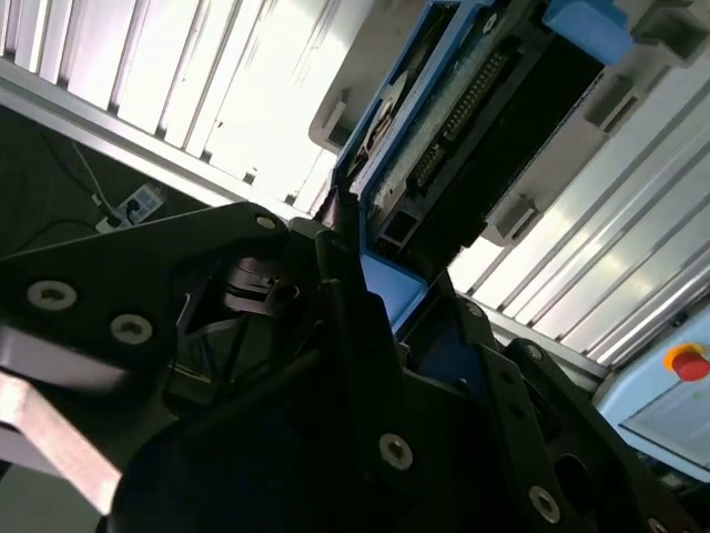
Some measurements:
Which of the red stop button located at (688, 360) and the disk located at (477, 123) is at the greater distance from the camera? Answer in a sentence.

I'd go with the red stop button.

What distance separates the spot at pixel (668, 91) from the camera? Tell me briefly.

Maybe 0.339m.

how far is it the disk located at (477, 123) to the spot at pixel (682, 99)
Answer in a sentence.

It comes to 0.347m.

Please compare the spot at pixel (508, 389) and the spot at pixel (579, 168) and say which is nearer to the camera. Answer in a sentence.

The spot at pixel (508, 389) is nearer the lens.

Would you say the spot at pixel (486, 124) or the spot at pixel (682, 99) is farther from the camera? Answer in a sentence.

The spot at pixel (682, 99) is more distant.

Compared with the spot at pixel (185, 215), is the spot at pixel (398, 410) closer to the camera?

yes

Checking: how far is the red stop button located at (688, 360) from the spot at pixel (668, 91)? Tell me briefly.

roughly 0.253m

